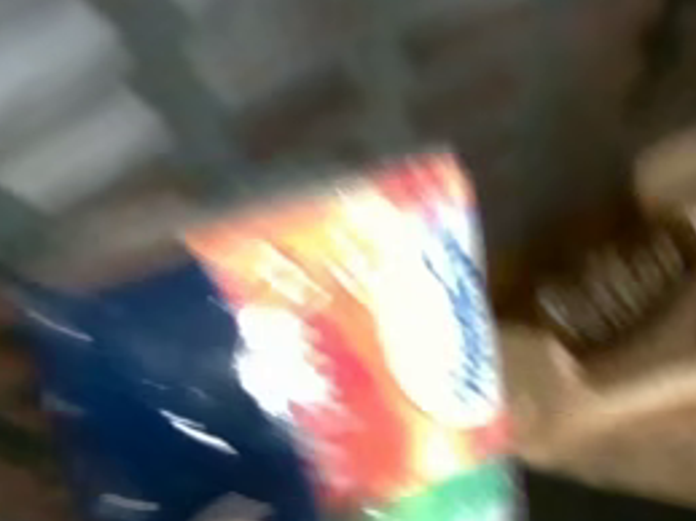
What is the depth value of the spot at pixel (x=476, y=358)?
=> 161 mm
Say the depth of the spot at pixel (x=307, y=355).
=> 145 mm
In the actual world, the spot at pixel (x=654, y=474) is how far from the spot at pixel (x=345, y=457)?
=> 159 mm
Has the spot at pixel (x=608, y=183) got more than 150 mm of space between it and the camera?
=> yes
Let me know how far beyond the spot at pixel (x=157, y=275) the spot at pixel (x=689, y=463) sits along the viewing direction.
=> 129 mm
